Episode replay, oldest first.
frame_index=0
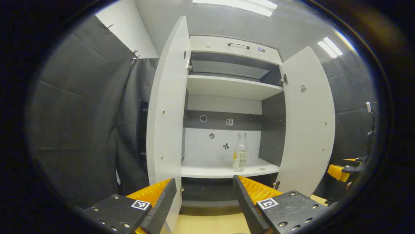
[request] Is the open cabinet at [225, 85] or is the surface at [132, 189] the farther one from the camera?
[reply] the surface at [132, 189]
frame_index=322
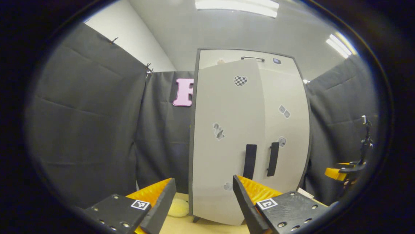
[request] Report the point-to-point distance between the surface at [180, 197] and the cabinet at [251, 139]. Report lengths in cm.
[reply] 90.8cm
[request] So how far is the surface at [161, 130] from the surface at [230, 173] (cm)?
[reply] 76.8cm
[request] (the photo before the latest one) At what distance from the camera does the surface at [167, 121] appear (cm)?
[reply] 24.5cm
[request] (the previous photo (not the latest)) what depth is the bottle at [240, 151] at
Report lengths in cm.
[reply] 49.0cm
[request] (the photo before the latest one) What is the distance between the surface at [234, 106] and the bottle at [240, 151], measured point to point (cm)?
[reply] 37.4cm
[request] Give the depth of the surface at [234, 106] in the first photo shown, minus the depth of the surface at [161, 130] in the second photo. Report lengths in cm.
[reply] -19.7cm
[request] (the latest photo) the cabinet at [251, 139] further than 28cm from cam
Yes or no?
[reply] yes
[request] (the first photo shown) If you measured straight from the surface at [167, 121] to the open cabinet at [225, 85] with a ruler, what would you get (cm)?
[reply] 41.1cm
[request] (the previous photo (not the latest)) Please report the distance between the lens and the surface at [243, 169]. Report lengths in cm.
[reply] 48.8cm
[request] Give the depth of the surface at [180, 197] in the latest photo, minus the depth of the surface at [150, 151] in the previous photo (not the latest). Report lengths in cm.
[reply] 60.4cm
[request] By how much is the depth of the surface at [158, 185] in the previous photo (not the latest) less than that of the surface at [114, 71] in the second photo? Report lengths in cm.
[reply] 55.6cm
